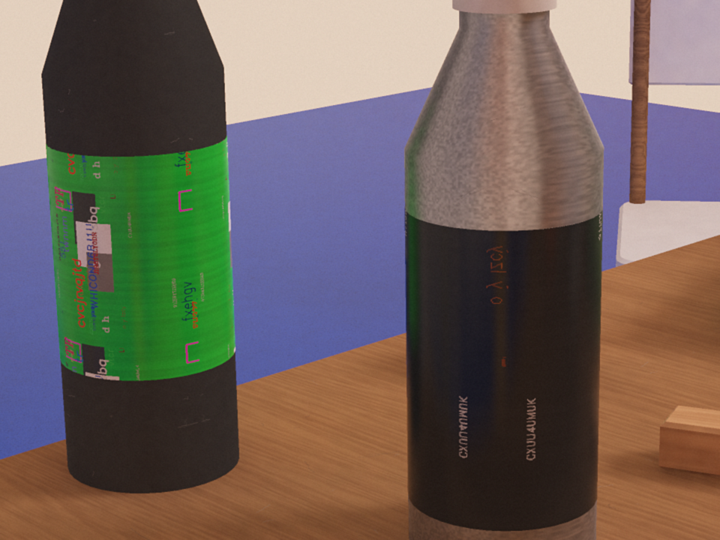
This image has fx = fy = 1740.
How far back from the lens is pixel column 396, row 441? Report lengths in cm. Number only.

62.4

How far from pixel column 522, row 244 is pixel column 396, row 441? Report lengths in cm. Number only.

15.6

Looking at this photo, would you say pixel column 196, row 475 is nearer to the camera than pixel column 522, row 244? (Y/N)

N

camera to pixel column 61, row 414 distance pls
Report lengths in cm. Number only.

338.1

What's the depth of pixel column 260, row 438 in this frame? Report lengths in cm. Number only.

62.9

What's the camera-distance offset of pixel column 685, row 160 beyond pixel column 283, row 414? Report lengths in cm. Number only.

488.8

